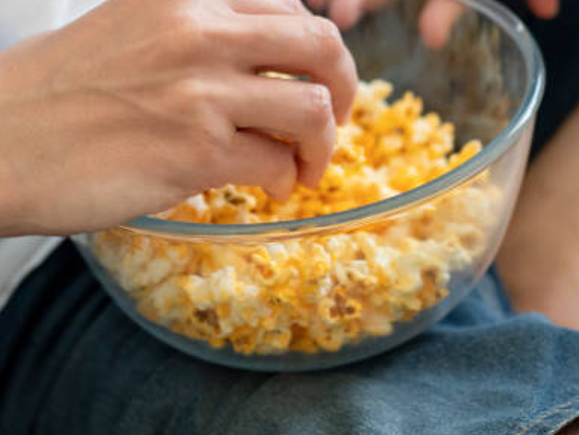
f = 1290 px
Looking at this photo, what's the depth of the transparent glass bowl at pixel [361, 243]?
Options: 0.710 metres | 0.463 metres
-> 0.463 metres
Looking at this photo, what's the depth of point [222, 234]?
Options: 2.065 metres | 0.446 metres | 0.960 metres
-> 0.446 metres
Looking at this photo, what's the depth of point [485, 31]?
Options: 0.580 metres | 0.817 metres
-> 0.580 metres
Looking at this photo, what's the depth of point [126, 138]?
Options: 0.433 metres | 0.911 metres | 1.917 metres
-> 0.433 metres
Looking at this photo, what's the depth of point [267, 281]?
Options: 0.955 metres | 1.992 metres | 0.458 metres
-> 0.458 metres
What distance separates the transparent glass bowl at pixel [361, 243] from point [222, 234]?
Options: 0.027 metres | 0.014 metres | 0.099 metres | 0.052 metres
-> 0.052 metres
